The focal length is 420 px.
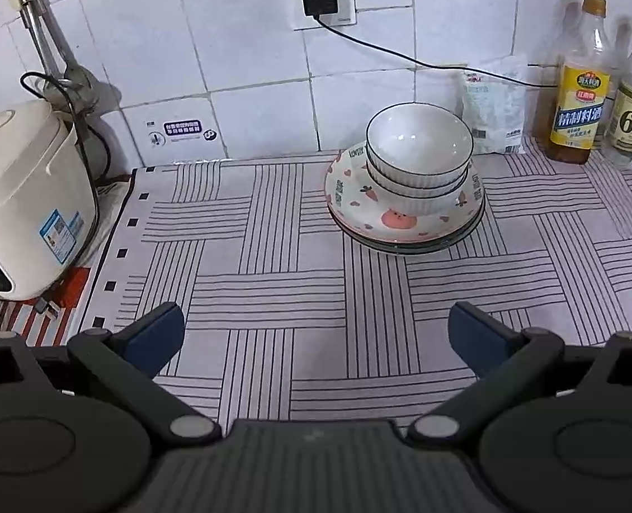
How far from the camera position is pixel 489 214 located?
0.53m

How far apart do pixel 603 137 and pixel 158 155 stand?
766 mm

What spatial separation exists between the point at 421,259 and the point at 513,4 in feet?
1.22

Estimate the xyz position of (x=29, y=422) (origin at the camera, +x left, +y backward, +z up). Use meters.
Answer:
(0.050, -0.056, -0.030)

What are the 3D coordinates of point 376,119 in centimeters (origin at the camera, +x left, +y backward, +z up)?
(-7.9, -51.1, 17.6)

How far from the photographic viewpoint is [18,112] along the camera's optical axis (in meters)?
0.48

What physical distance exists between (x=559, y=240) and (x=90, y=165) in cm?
75.7

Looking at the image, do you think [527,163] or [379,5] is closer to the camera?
[379,5]

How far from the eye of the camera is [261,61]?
525 mm

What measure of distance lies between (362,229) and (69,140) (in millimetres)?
437

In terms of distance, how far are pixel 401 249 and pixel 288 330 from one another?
169 mm

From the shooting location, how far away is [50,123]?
47.5 cm

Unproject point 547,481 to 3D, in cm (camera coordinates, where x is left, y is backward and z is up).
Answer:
(-3.4, -4.8, -3.4)

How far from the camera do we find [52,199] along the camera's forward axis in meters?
0.48

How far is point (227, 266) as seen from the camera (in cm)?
52.6

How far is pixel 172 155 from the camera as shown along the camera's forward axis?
0.64 m

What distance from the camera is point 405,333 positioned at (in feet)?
1.44

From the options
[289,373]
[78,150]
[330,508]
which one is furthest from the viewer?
[78,150]

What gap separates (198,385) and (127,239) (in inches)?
10.82

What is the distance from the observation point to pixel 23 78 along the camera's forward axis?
1.612 ft

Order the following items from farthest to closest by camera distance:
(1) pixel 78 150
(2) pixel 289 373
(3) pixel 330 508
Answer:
(1) pixel 78 150
(2) pixel 289 373
(3) pixel 330 508

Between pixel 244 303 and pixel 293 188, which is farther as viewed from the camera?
pixel 293 188
